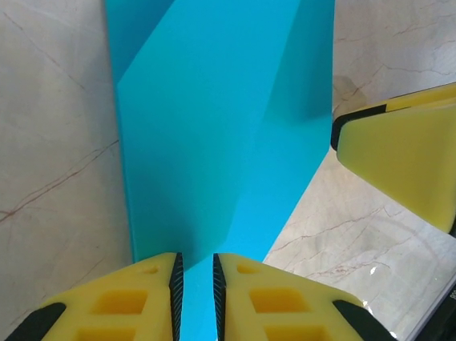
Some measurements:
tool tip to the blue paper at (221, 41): 6.9 cm
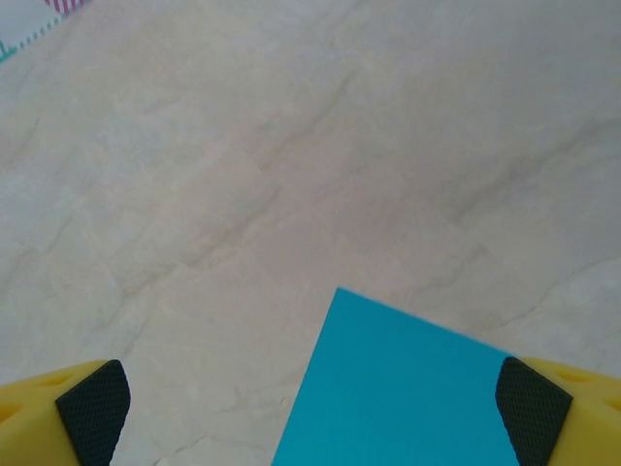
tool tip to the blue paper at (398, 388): 13.8 cm
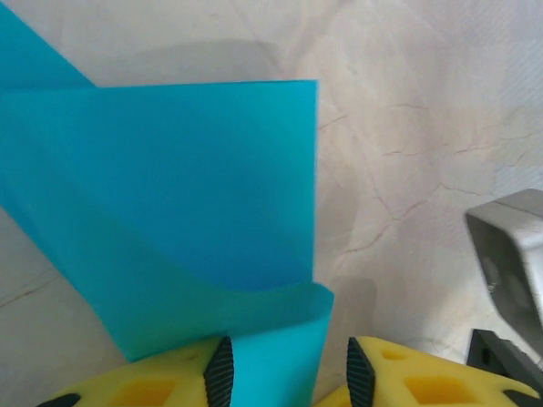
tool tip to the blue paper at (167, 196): 5.1 cm
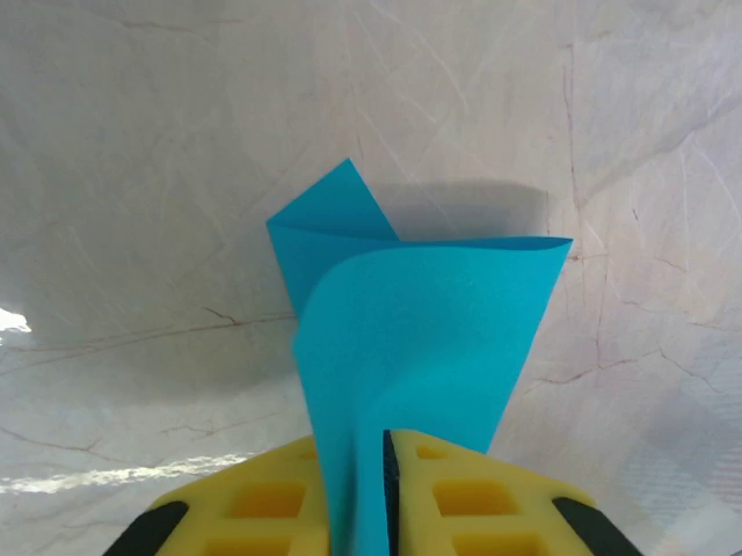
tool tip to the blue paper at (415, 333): 3.3 cm
